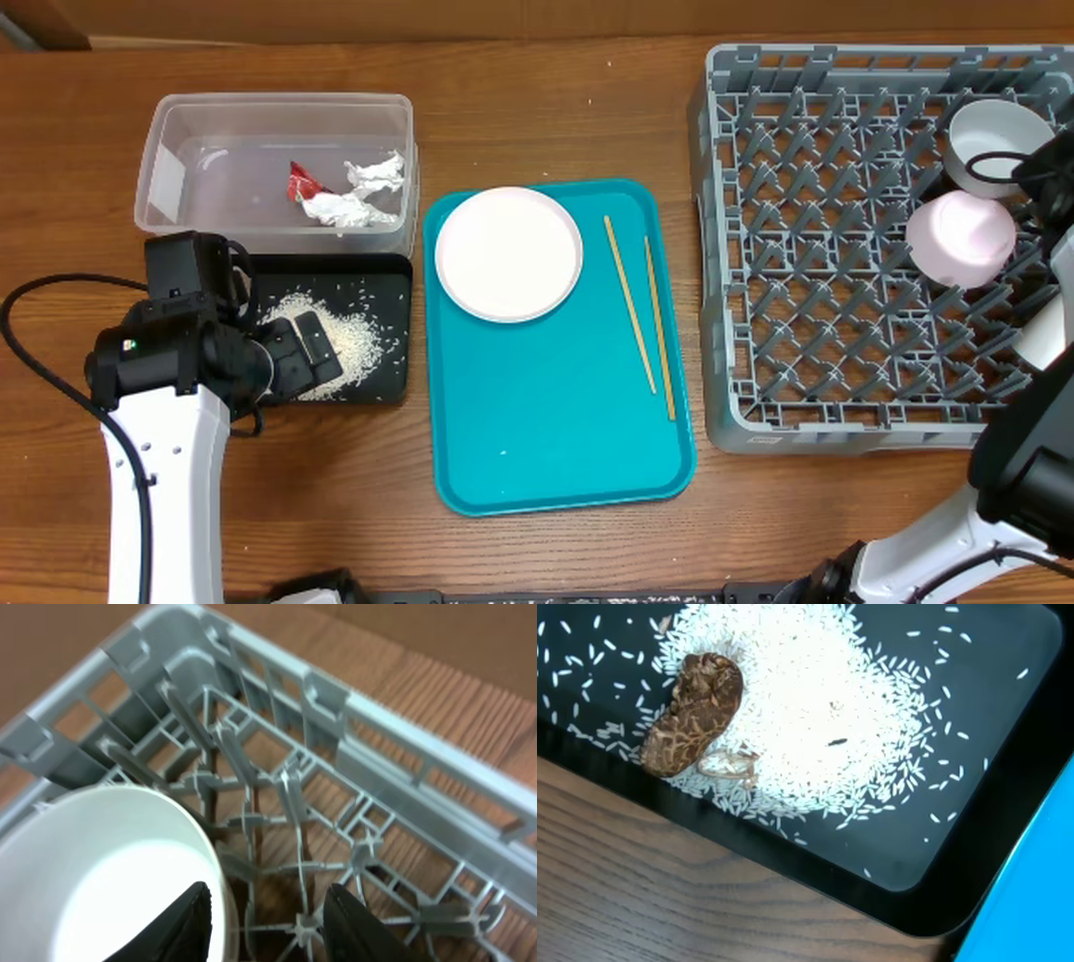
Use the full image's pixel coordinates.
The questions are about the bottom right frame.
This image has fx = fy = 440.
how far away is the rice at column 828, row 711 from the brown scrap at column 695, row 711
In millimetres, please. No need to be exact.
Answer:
70 mm
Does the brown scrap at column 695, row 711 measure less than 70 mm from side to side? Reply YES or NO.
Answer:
YES
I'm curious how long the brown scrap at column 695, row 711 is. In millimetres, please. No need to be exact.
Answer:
61 mm
